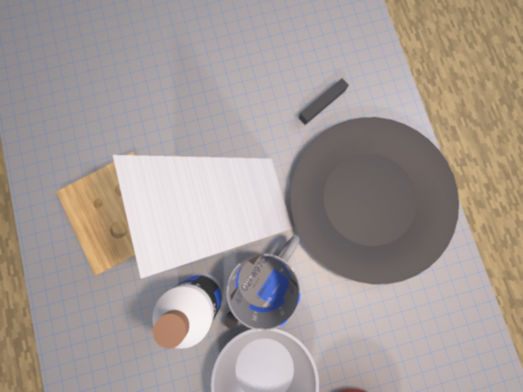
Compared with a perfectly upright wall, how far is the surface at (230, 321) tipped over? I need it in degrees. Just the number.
90
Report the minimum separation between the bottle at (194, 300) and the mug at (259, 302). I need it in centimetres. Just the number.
1.6
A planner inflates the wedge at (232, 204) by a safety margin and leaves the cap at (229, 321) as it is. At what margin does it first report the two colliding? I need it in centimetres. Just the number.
8.4
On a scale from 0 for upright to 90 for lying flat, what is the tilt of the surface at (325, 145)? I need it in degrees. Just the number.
74
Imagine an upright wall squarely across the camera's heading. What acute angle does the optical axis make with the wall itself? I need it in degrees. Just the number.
7
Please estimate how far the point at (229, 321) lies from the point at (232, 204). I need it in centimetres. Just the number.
16.1
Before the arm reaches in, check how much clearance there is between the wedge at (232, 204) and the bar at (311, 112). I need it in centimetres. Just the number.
7.2
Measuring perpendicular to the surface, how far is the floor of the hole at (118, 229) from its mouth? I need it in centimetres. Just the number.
0.5
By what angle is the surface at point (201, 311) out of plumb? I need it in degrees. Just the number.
35
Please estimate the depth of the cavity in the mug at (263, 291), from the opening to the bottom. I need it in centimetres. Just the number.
6.3
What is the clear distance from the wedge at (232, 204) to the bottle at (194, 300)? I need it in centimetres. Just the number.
2.3
